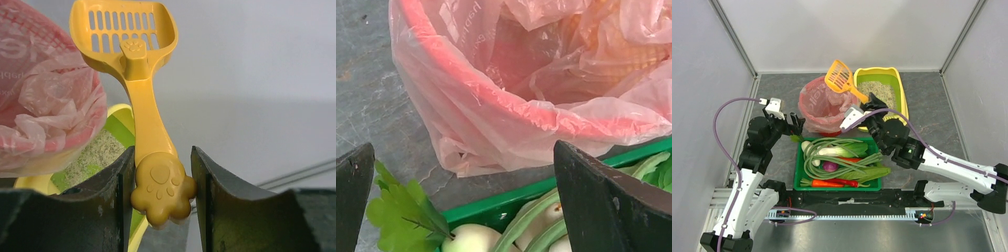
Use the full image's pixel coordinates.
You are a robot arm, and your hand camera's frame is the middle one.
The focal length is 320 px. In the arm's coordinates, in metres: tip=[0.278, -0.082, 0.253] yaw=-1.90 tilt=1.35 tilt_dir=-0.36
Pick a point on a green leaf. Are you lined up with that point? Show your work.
Green leaf: pixel (400, 220)
Going straight down, the gripper lands at: (443, 215)
Error right in the image ≈ -0.036 m
Error up in the image ≈ -0.011 m
Image right, in the arm's axes = (cos(yaw), sin(yaw)) = (cos(-1.90), sin(-1.90)) = (-0.323, -0.946)
Image up, in the arm's axes = (-sin(yaw), cos(yaw)) = (0.946, -0.323)
Move = error right * image right + error up * image up = -0.036 * (-0.323, -0.946) + (-0.011) * (0.946, -0.323) = (0.001, 0.038) m
Goal = tip + move = (0.278, -0.082) + (0.001, 0.038) = (0.279, -0.044) m
Distance to move = sqrt(0.001^2 + 0.038^2) = 0.038 m
Lined up (within 0.02 m)? 0.038 >= 0.02, so no
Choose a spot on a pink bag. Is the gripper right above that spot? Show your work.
Pink bag: pixel (561, 35)
Going straight down, the gripper lands at: (443, 215)
Error right in the image ≈ 0.124 m
Error up in the image ≈ 0.187 m
Image right, in the arm's axes = (cos(yaw), sin(yaw)) = (cos(-1.90), sin(-1.90)) = (-0.323, -0.946)
Image up, in the arm's axes = (-sin(yaw), cos(yaw)) = (0.946, -0.323)
Move = error right * image right + error up * image up = 0.124 * (-0.323, -0.946) + 0.187 * (0.946, -0.323) = (0.137, -0.178) m
Goal = tip + move = (0.278, -0.082) + (0.137, -0.178) = (0.415, -0.260) m
Distance to move = sqrt(0.137^2 + (-0.178)^2) = 0.225 m
Lined up (within 0.02 m)? 0.225 >= 0.02, so no
